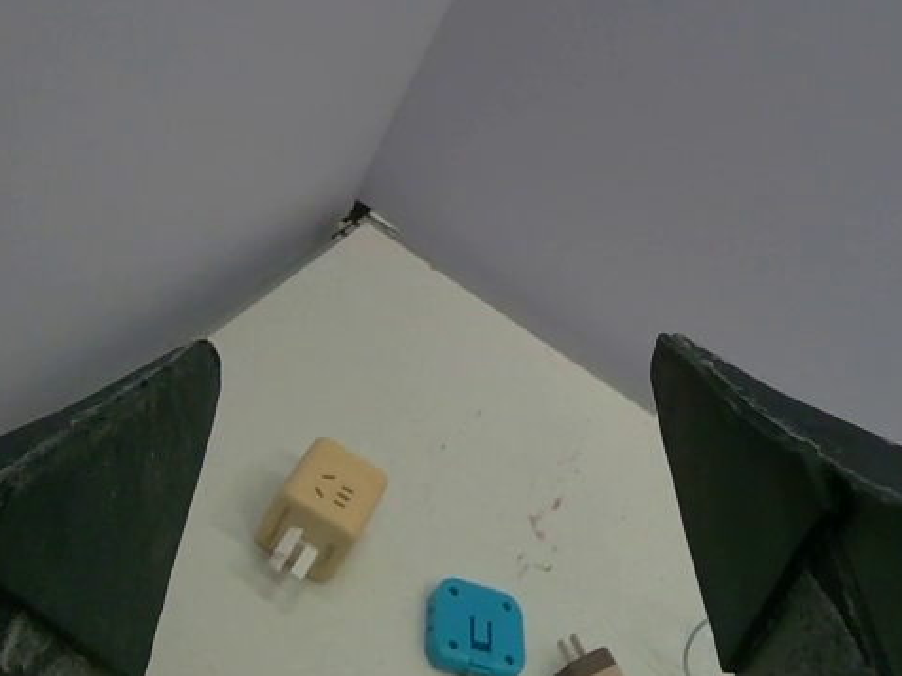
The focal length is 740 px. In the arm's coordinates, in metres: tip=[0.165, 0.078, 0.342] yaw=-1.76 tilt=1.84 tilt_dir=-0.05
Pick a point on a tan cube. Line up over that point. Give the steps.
Tan cube: at (324, 506)
Spot straight below the gripper: below the image
Error right in the image ≈ 0.050 m
Error up in the image ≈ 0.179 m
Image right, in the arm's axes = (cos(yaw), sin(yaw)) = (cos(-1.76), sin(-1.76)) = (-0.188, -0.982)
Image up, in the arm's axes = (-sin(yaw), cos(yaw)) = (0.982, -0.188)
Move = error right · image right + error up · image up = 0.050 · (-0.188, -0.982) + 0.179 · (0.982, -0.188) = (0.166, -0.083) m
Target = tip + move = (0.165, 0.078) + (0.166, -0.083) = (0.331, -0.005) m
Distance to move = √(0.166² + (-0.083)²) = 0.186 m
Already lined up (within 0.02 m)? 0.186 ≥ 0.02, so no
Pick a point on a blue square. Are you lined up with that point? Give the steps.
Blue square: at (480, 629)
Spot straight below the gripper: below the image
Error right in the image ≈ 0.175 m
Error up in the image ≈ 0.156 m
Image right, in the arm's axes = (cos(yaw), sin(yaw)) = (cos(-1.76), sin(-1.76)) = (-0.188, -0.982)
Image up, in the arm's axes = (-sin(yaw), cos(yaw)) = (0.982, -0.188)
Move = error right · image right + error up · image up = 0.175 · (-0.188, -0.982) + 0.156 · (0.982, -0.188) = (0.120, -0.201) m
Target = tip + move = (0.165, 0.078) + (0.120, -0.201) = (0.285, -0.123) m
Distance to move = √(0.120² + (-0.201)²) = 0.234 m
Lined up (within 0.02 m)? 0.234 ≥ 0.02, so no
